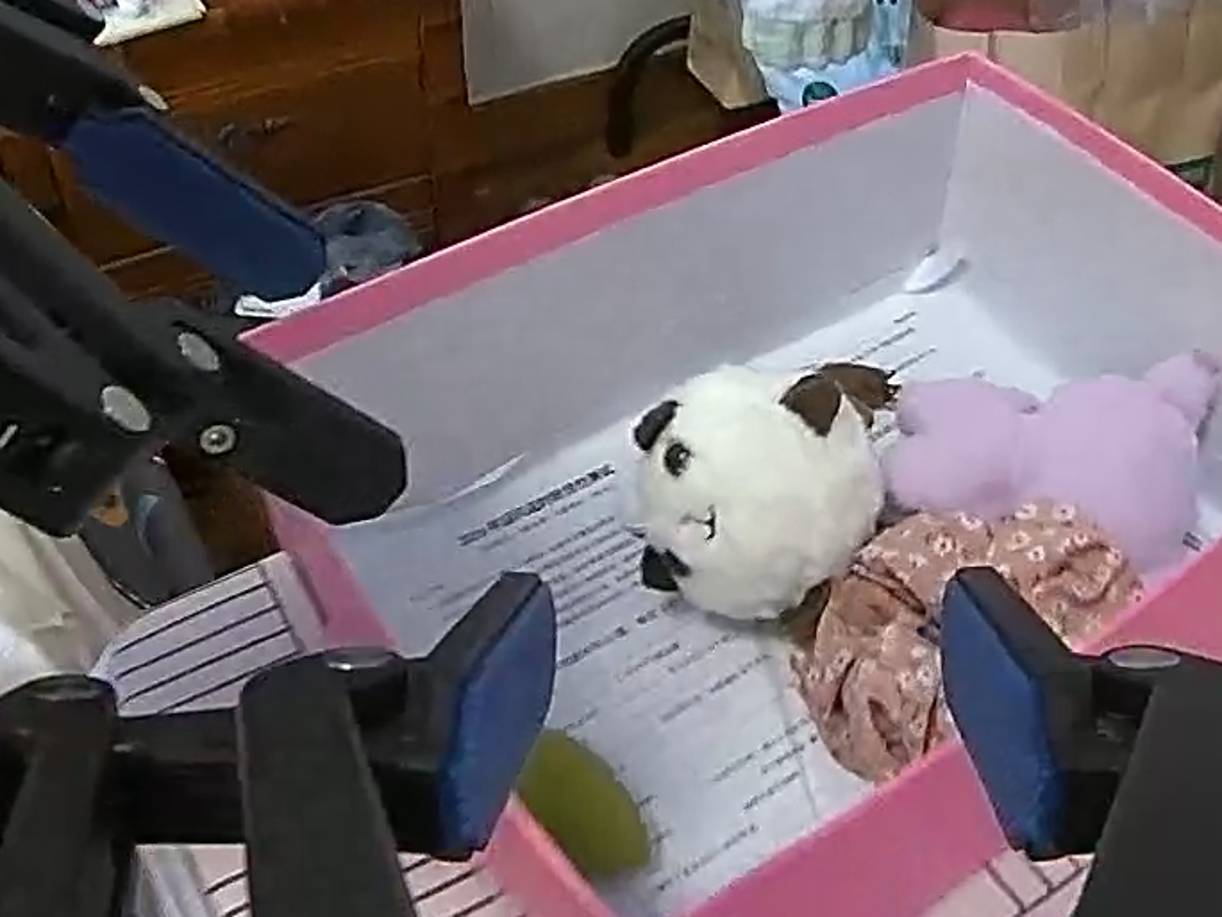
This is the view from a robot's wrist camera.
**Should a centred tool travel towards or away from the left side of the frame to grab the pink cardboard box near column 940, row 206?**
Away from.

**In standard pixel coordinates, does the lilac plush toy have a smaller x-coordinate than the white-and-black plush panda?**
No.

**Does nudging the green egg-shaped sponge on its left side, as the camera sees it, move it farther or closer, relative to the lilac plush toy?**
Closer.

